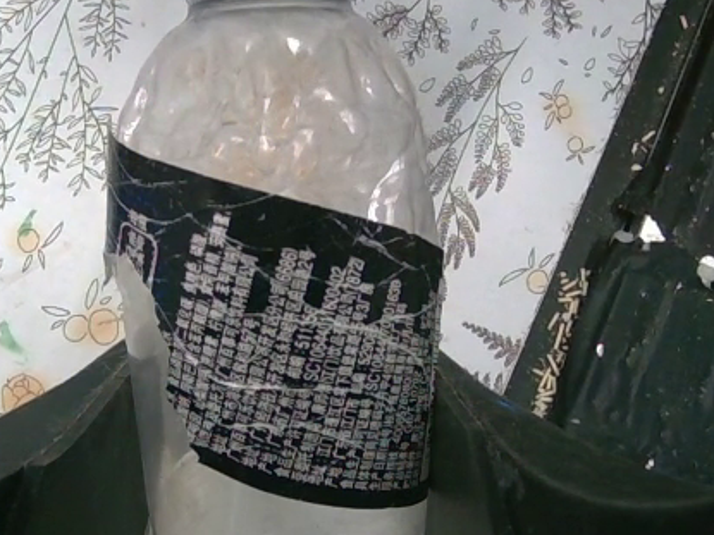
Input: Work out how far the point at (520, 499) is from the camera's viewpoint.
Output: From the viewpoint of this photo, the point at (520, 499) is 74 millimeters away.
Input: As seen in the photo, which lies farther from the camera: the point at (468, 511) or the point at (620, 11)?
Output: Of the point at (468, 511) and the point at (620, 11), the more distant from the viewpoint is the point at (620, 11).
Input: In this image, is the point at (133, 73) over 100 millimeters away from the camera? Yes or no?
Output: yes
Input: Give me the depth of the point at (131, 284).
Output: The point at (131, 284) lies at roughly 95 millimeters from the camera.
